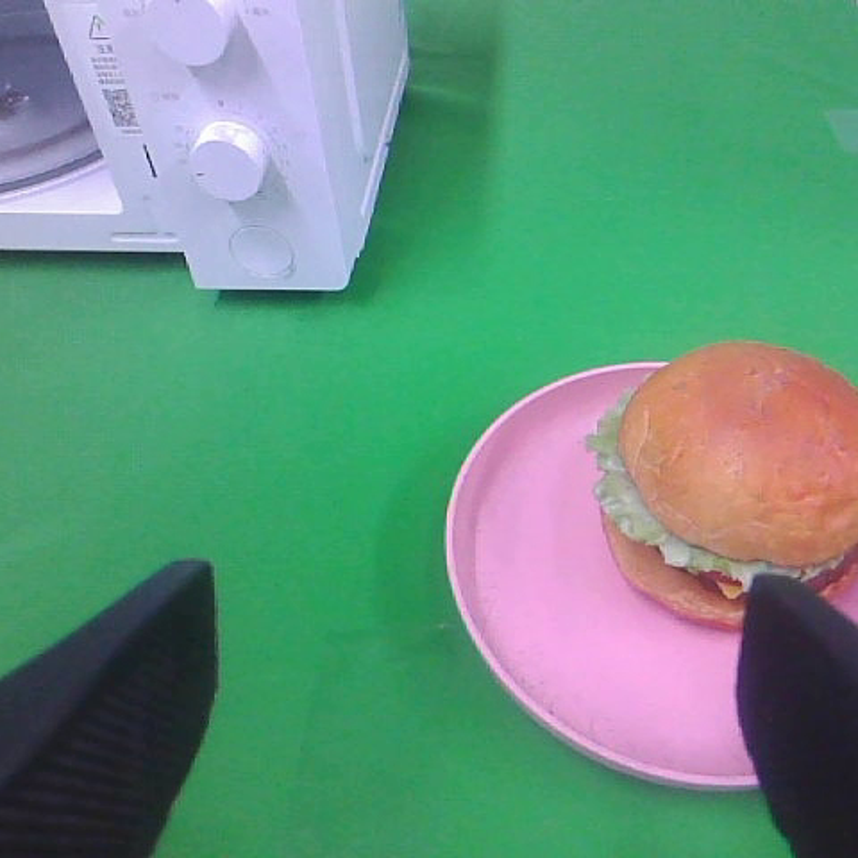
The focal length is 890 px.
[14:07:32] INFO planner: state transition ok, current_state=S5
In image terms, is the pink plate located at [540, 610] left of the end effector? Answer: no
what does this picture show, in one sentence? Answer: A gripper's view of a burger on a pink plate, with a white microwave nearby on a green surface.
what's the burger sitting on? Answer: A pink plate
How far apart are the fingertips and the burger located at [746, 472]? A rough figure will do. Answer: My estimate: 208 mm.
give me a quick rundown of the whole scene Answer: A burger with lettuce sits on a pink plate on a green surface. A white microwave with round knobs is at the upper left. Two dark gripper fingers show at the bottom corners.
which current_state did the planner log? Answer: The planner logged current_state S5.
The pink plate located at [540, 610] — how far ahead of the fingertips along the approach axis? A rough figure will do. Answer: Close to 221 mm.
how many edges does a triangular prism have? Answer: A triangular prism has nine edges.
